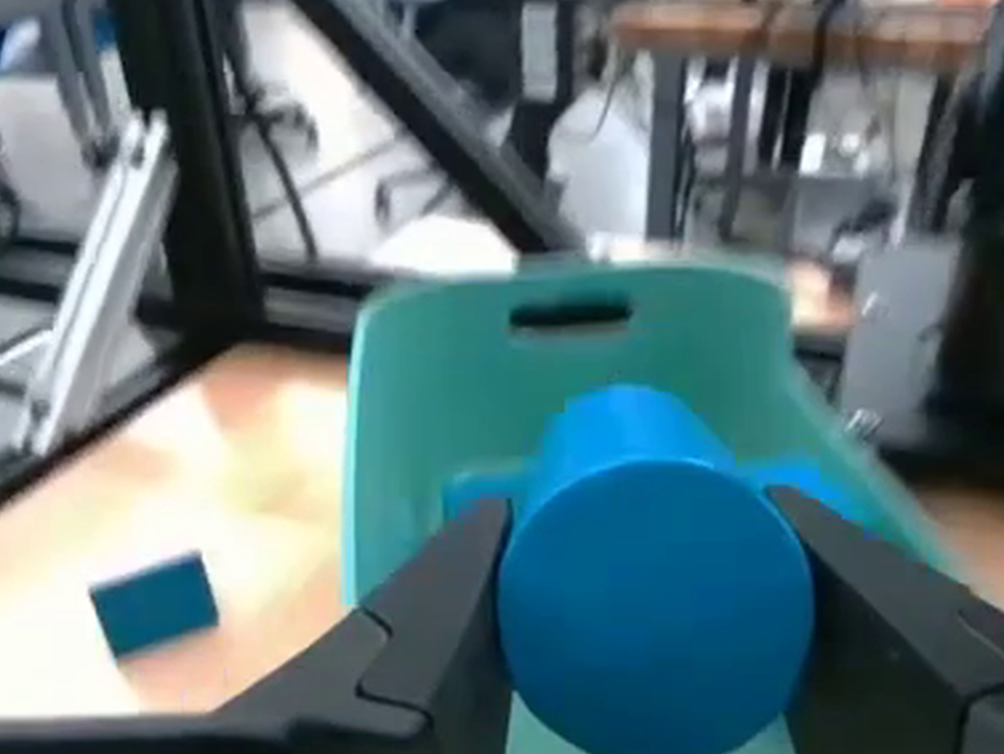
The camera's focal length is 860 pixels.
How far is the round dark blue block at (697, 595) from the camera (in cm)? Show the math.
Actual size ≈ 2.9 cm
Edge pixels: (509, 539), (810, 629)
Apparent size = sqrt((810 - 509)^2 + (629 - 539)^2) = 314 px
Distance = focal length * actual size / apparent size = 860 * 2.9 / 314 = 7.9 cm
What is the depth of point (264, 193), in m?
0.432
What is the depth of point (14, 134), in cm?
326.5
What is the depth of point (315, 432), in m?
0.356
